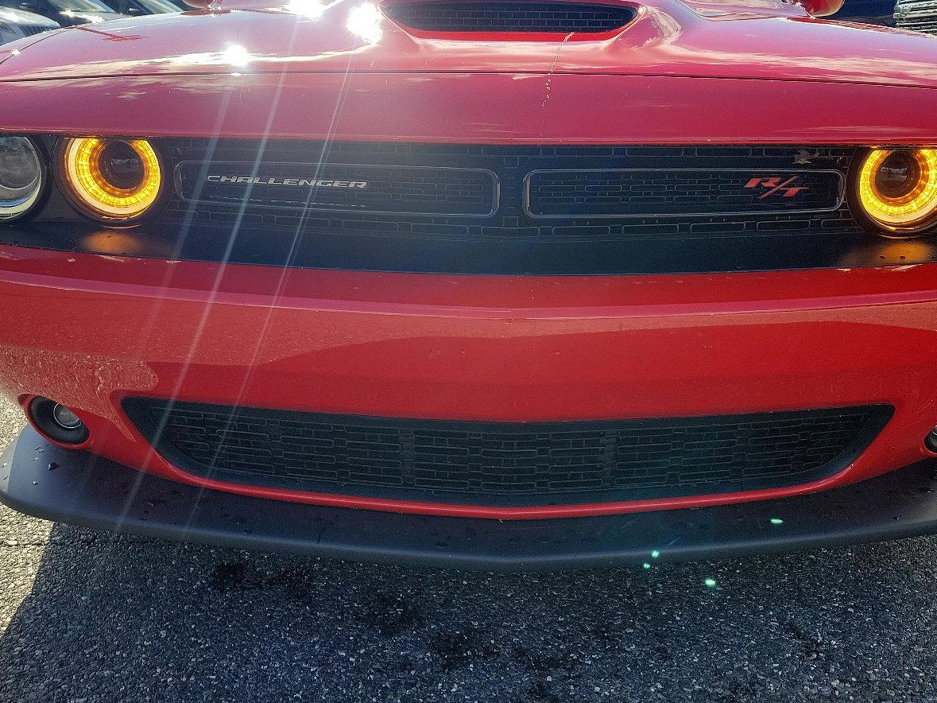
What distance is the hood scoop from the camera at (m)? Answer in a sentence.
Seen from the camera, the hood scoop lies at a depth of 1.90 meters.

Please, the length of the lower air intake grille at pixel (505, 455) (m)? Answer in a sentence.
The object referred to as the lower air intake grille at pixel (505, 455) is roughly 1.15 meters long.

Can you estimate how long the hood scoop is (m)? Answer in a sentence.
Along its longest axis, the hood scoop measures 0.45 meters.

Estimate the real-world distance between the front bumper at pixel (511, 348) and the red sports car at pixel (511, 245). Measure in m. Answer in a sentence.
Going straight from the front bumper at pixel (511, 348) to the red sports car at pixel (511, 245) covers 0.17 meters.

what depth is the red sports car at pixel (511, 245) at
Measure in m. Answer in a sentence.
The camera sees the red sports car at pixel (511, 245) at a depth of 1.58 meters.

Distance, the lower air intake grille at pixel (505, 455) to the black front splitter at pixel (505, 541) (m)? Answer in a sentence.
The vector from the lower air intake grille at pixel (505, 455) to the black front splitter at pixel (505, 541) has a length of 0.13 meters.

